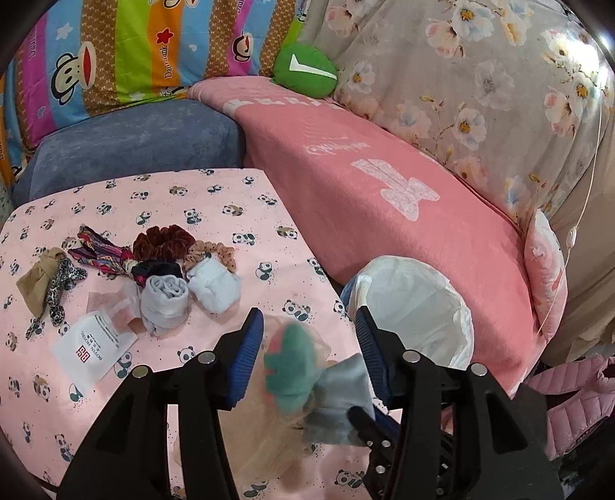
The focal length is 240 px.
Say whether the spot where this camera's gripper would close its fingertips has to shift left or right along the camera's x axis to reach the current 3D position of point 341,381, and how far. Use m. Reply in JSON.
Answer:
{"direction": "right", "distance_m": 0.030}

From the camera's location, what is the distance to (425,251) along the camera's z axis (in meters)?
0.44

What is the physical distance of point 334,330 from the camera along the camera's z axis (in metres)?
0.30

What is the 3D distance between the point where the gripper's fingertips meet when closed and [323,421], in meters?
0.13

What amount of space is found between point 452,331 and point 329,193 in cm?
40.1

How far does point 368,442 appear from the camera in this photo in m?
0.14

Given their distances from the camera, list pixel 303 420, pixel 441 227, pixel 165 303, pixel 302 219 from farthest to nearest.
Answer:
pixel 302 219 > pixel 441 227 > pixel 165 303 > pixel 303 420

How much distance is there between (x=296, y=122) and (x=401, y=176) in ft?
1.19

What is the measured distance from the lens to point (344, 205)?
525mm

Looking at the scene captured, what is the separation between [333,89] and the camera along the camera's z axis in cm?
108.8

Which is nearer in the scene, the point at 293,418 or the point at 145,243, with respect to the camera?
the point at 293,418

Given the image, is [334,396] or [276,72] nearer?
[334,396]

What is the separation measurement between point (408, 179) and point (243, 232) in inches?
20.24

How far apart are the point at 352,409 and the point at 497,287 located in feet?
1.68

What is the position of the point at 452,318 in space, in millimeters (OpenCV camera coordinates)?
(280, 132, 383)

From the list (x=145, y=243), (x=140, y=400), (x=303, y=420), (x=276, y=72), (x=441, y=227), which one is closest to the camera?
(x=140, y=400)

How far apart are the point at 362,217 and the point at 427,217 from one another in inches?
6.73

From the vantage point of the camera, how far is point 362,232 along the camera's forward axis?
0.52m

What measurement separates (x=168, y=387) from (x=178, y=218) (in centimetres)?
33.4

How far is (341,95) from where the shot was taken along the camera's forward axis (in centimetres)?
107.8

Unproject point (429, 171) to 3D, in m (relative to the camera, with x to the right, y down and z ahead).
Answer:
(0.458, -0.297, 0.777)

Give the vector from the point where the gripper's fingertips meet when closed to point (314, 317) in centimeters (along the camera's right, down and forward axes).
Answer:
(0.9, 5.5, 17.3)

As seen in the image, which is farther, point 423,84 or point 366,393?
point 423,84

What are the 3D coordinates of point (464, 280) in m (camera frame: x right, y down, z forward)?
(0.328, 0.065, 0.415)

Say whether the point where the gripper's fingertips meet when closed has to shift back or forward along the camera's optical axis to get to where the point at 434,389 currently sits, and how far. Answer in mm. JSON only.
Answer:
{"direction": "back", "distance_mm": 73}

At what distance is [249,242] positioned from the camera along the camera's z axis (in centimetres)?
35.6

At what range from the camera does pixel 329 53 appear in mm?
969
